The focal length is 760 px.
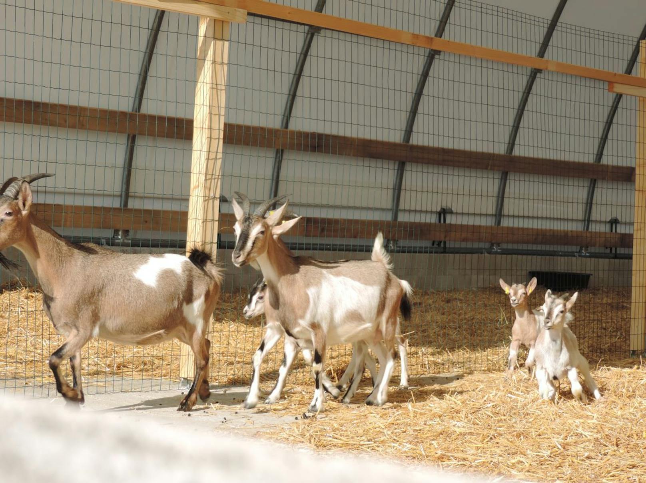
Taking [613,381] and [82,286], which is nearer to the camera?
[82,286]

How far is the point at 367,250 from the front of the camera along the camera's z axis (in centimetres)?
1193

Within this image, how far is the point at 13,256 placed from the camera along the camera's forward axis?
9.72 meters

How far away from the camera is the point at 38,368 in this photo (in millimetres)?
7168

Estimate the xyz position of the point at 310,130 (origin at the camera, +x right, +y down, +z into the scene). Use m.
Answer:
(-0.19, -1.67, 11.41)

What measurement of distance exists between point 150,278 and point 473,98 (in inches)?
323

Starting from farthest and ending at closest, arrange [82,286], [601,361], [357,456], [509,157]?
1. [509,157]
2. [601,361]
3. [82,286]
4. [357,456]

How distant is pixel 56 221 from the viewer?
30.2 feet

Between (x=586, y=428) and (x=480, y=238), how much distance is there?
270 inches

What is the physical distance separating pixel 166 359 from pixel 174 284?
90.4 inches

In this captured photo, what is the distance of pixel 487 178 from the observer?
1291 centimetres

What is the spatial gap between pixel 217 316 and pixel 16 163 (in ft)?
10.3

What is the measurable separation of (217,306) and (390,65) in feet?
15.6

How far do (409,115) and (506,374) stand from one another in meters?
5.56

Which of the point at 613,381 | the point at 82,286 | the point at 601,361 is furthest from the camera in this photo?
the point at 601,361

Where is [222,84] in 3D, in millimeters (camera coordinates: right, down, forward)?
(-903, -1413, 6801)

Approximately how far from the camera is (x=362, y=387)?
736 cm

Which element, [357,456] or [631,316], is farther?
[631,316]

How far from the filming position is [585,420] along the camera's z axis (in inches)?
219

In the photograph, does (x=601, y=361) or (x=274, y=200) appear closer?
(x=274, y=200)

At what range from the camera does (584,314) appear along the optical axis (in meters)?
11.3

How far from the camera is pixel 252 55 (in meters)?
9.34

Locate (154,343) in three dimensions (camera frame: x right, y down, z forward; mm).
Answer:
(-1338, 809, 5996)
